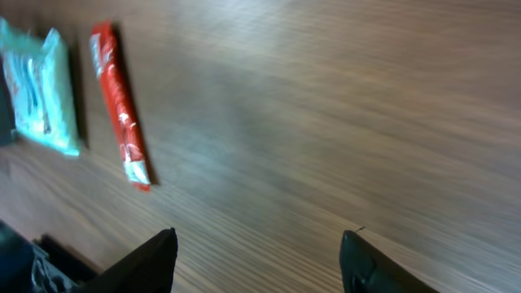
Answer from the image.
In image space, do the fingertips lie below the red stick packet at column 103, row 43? Yes.
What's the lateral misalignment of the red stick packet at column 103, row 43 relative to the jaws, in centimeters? 13.0 centimeters left.
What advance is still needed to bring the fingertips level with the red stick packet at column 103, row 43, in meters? Approx. 0.162 meters.
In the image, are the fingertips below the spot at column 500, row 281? No.
